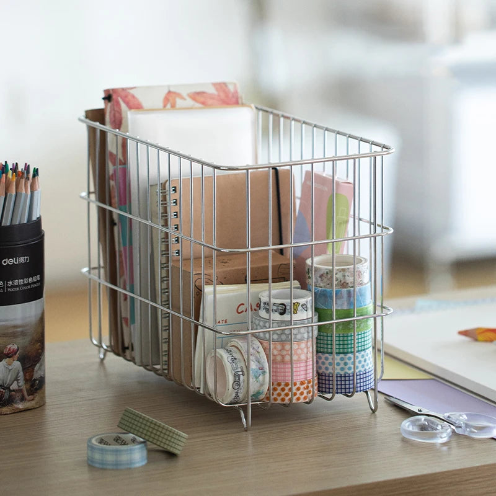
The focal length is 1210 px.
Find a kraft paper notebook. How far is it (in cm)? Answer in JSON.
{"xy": [225, 224], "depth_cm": 90.2}
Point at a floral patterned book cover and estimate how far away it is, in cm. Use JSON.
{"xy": [121, 166], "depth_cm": 92.6}
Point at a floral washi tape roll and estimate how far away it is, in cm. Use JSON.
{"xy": [255, 365], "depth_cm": 82.3}
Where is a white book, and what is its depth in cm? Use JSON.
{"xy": [157, 168], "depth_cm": 87.8}
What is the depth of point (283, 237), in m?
0.920
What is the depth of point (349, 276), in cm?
84.2
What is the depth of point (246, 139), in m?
0.963
